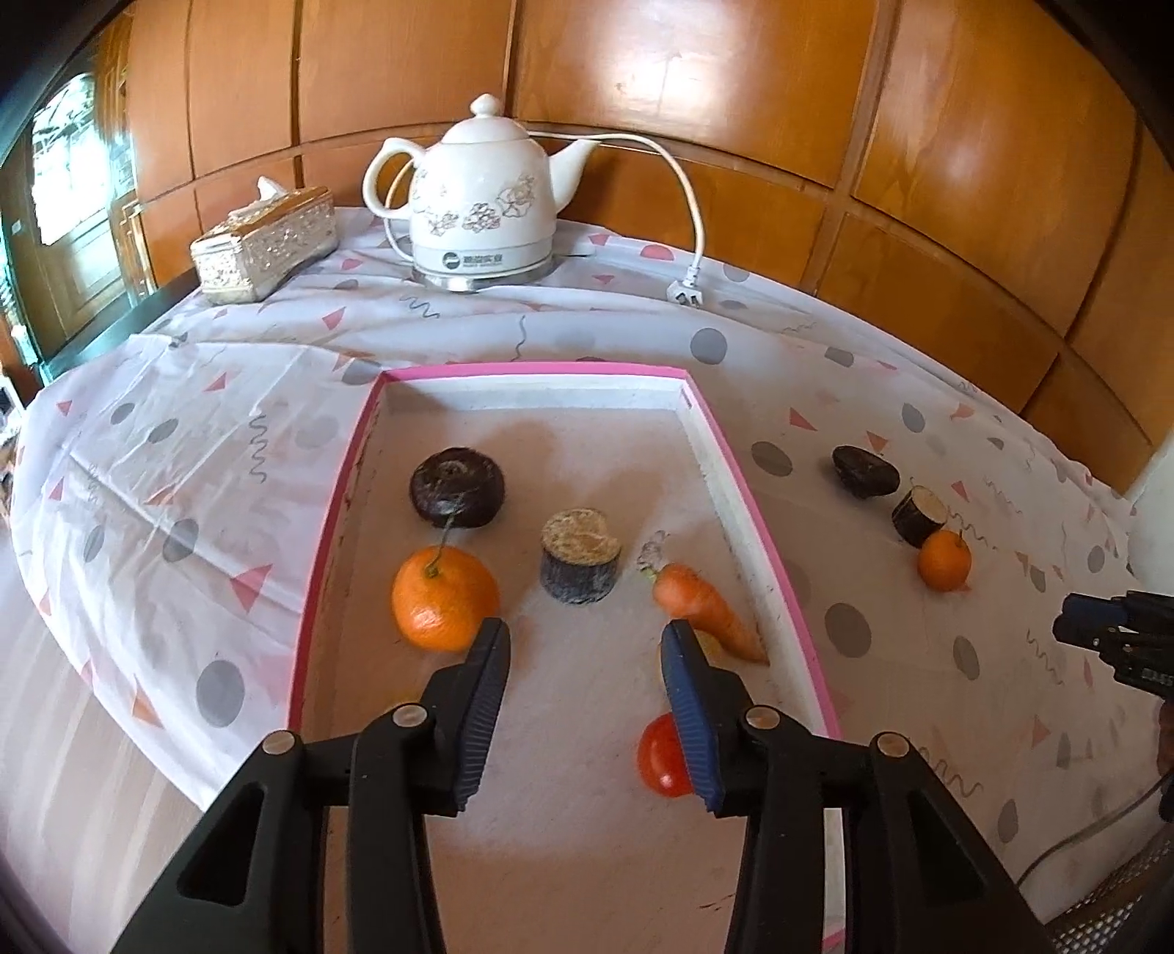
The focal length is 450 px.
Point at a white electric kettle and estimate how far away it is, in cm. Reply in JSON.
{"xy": [486, 197], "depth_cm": 31.9}
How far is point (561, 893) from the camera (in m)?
0.114
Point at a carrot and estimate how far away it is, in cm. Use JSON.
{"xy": [682, 594], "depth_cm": 17.7}
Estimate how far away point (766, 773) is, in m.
0.061
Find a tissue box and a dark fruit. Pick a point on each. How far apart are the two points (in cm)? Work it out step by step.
Tissue box: pixel (250, 253), depth ≈ 33.3 cm
Dark fruit: pixel (458, 485), depth ≈ 19.3 cm
Gap in the image plane ≈ 41.3 cm
Depth gap = 33.3 - 19.3 = 14.0 cm
Total distance = √(gap in the image plane² + depth gap²) = √(41.3² + 14.0²) = 43.6 cm
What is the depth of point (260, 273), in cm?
36.1
